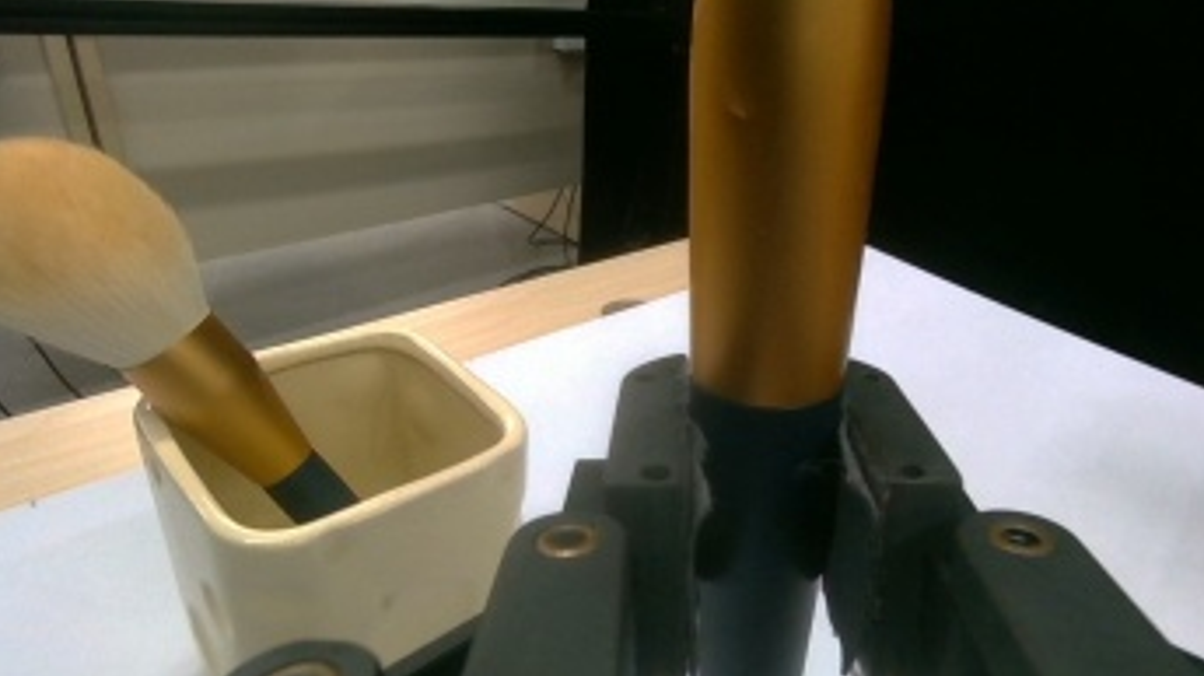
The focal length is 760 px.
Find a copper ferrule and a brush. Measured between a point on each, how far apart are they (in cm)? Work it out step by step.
Copper ferrule: pixel (201, 383), depth ≈ 18.6 cm
Brush: pixel (64, 239), depth ≈ 16.0 cm
Offset across the image ≈ 3.3 cm
Depth offset = 18.6 - 16.0 = 2.6 cm
Straight-line distance = √(offset across the image² + depth offset²) = √(3.3² + 2.6²) = 4.2 cm
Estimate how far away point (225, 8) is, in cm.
87.7
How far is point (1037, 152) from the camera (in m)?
1.004
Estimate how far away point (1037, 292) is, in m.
1.050
